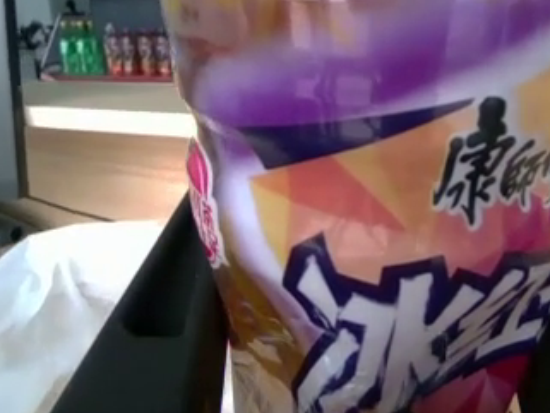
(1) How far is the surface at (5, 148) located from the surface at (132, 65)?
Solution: 1407 mm or so.
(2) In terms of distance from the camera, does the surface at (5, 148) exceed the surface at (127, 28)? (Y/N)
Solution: N.
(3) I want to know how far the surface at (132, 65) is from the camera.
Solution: 1855 mm from the camera.
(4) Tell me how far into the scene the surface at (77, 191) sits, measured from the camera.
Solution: Somewhere near 680 mm.
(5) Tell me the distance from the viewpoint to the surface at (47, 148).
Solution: 676 mm, roughly.
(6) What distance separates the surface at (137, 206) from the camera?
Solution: The depth is 657 mm.
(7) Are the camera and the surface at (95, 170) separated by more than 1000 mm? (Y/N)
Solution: N.
